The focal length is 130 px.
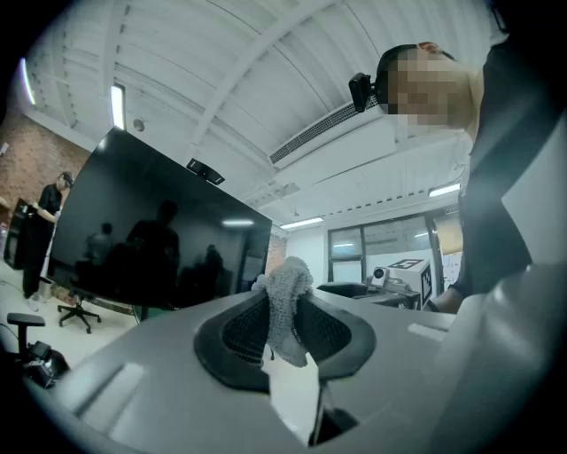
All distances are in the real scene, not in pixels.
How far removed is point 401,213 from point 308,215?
2.507 meters

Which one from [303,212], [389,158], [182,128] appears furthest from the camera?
[303,212]

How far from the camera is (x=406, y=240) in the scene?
2587 millimetres

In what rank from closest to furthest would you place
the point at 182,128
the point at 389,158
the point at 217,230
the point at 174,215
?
1. the point at 174,215
2. the point at 217,230
3. the point at 182,128
4. the point at 389,158

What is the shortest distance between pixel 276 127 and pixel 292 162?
20.85 inches

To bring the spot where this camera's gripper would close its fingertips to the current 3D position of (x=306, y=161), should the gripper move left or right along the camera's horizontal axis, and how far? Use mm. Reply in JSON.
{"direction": "right", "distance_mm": 284}

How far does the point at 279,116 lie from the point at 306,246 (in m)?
3.499

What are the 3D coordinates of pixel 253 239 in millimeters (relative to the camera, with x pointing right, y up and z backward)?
(-230, -123, -1008)

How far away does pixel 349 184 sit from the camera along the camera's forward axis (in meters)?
2.484

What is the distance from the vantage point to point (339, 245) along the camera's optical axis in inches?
143.76

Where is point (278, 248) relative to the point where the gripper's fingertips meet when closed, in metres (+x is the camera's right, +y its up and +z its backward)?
(-0.172, -0.740, -4.108)

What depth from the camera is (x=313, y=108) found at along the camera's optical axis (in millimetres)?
1270

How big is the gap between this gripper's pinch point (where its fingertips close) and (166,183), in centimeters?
76.7

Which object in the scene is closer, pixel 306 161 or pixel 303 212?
pixel 306 161

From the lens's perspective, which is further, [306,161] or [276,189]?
[276,189]

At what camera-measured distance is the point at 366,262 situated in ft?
9.946

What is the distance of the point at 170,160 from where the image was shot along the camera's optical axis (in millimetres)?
540

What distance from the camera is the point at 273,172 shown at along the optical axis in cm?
238.4

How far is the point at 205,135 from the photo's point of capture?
1651mm

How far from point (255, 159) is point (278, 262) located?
3.070 m

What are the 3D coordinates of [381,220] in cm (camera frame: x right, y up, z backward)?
(253.5, 9.2, -303.5)

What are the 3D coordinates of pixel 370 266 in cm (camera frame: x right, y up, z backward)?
(217.1, -106.5, -292.3)

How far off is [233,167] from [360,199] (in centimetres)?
286.1

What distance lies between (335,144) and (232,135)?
1.399 meters

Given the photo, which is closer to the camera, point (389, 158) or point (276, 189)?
point (389, 158)

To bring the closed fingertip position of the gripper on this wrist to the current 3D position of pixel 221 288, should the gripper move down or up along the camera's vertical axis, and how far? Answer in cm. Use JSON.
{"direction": "down", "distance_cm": 34.4}

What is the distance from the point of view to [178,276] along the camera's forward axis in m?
0.537
